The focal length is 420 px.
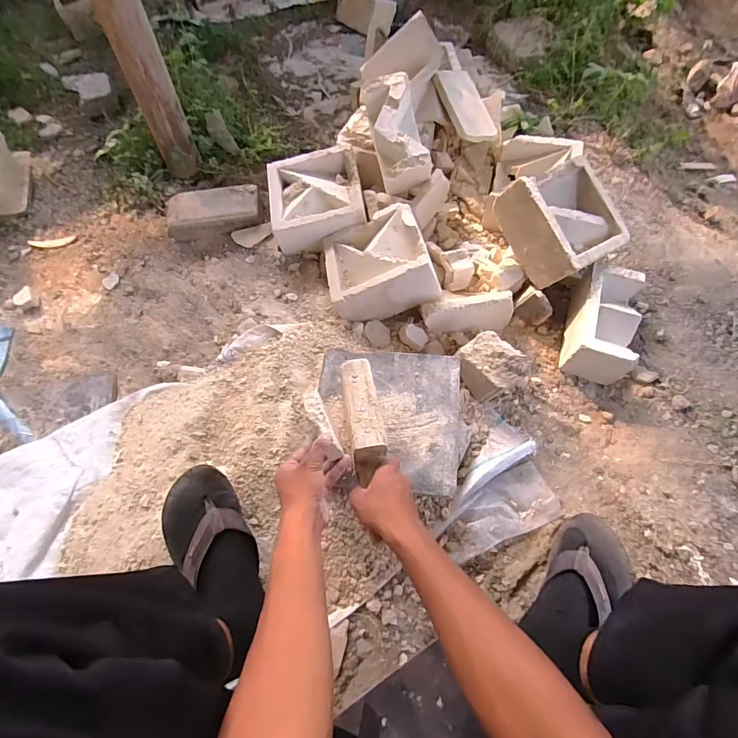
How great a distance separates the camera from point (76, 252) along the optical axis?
1.007 m

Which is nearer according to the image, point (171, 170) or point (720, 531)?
point (720, 531)

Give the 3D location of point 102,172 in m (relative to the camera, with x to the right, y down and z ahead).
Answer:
(-0.729, -0.538, 1.140)

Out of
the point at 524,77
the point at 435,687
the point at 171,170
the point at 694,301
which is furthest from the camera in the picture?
the point at 524,77

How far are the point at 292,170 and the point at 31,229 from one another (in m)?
0.697

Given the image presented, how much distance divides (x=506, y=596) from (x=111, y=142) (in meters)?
1.301

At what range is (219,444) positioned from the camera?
2.320 ft

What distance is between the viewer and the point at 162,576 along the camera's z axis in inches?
17.39

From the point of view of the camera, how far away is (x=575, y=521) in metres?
0.664

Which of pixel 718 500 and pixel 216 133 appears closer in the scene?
pixel 718 500

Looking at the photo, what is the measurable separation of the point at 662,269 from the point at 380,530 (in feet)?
2.706

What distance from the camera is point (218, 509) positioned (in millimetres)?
591

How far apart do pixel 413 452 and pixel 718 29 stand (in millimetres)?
2231

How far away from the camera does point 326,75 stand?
1.316 metres

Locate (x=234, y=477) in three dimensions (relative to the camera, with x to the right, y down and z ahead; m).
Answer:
(-0.212, 0.172, 0.657)

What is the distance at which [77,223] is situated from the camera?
1.062 metres

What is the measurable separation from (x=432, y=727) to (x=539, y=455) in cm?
43.0

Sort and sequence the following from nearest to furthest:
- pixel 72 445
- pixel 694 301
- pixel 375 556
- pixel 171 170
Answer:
pixel 375 556
pixel 72 445
pixel 694 301
pixel 171 170

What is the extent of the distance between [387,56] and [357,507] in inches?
41.11

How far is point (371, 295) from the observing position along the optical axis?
2.628 ft

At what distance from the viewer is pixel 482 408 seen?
772mm

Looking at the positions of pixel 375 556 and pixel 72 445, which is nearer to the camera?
pixel 375 556

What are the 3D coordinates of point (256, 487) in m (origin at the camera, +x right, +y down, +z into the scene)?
(-0.178, 0.187, 0.656)
